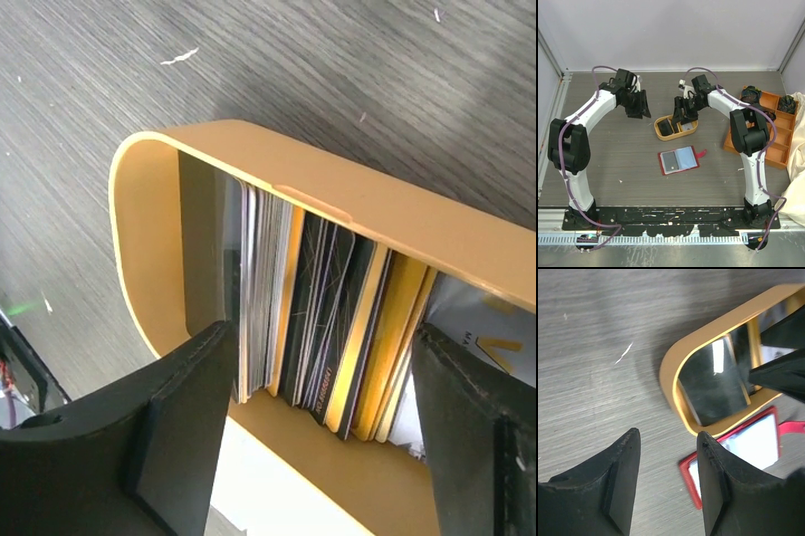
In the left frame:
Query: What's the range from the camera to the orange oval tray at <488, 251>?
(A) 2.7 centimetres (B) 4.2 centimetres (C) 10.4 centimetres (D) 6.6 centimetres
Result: (C)
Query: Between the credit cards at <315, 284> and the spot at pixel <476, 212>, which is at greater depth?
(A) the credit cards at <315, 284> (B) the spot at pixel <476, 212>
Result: (A)
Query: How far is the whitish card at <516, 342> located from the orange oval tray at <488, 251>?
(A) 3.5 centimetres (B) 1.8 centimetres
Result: (A)
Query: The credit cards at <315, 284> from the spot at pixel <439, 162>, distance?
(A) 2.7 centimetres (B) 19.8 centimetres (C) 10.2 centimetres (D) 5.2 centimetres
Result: (D)
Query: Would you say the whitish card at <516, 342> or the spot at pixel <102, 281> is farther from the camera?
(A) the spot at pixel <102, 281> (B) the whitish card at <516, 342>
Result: (A)
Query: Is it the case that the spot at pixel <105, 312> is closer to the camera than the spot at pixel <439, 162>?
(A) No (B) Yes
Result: (A)
